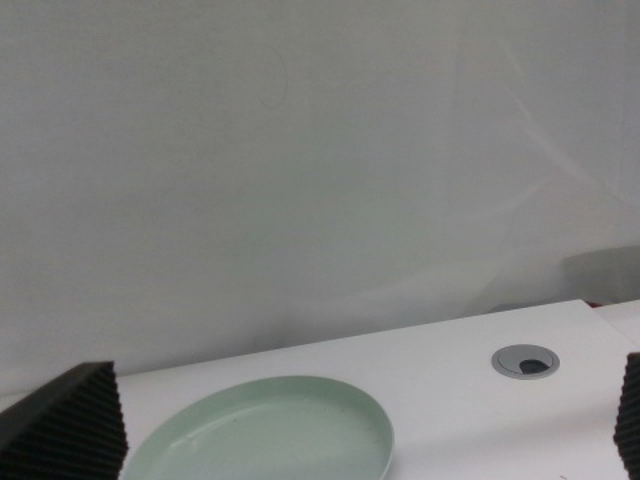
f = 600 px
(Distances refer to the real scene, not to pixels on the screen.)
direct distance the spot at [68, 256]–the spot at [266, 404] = 9 inches
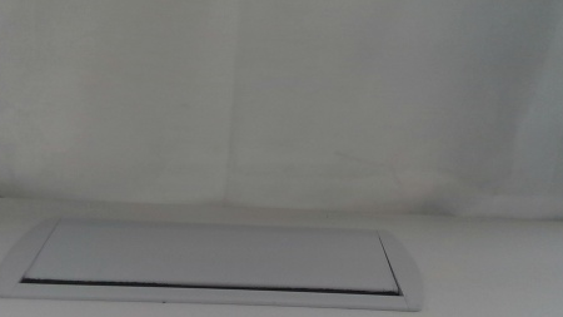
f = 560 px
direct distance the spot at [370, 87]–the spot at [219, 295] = 9 inches
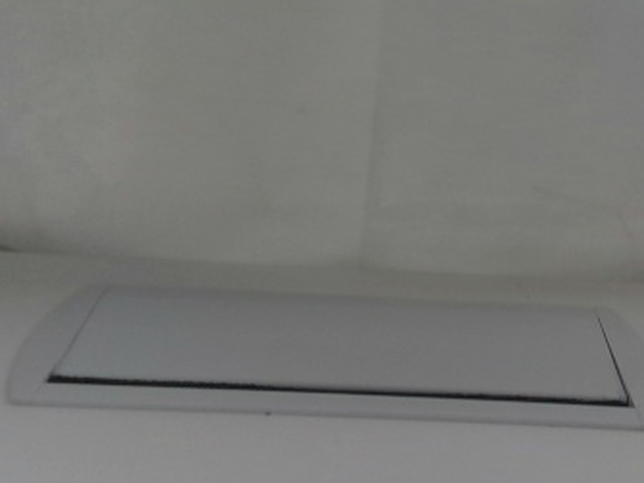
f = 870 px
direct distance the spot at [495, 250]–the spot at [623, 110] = 5 inches
